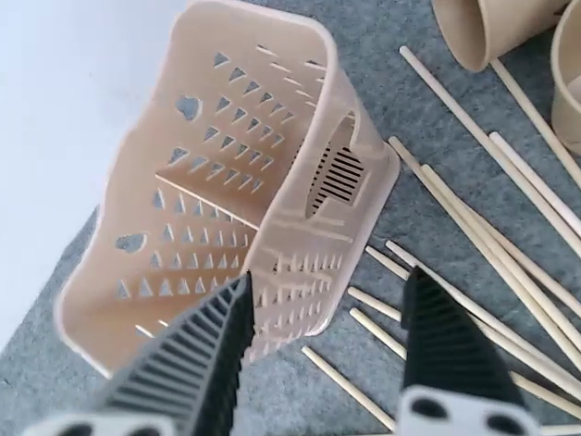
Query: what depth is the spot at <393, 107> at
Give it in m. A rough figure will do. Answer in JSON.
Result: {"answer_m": 0.29}
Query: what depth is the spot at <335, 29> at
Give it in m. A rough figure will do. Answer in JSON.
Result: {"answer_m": 0.31}
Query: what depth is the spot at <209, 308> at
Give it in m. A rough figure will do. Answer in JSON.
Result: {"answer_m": 0.11}
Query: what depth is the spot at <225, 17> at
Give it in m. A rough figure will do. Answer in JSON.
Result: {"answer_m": 0.18}
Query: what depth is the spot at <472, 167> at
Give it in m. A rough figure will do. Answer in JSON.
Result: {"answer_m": 0.26}
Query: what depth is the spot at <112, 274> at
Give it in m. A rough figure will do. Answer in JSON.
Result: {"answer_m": 0.21}
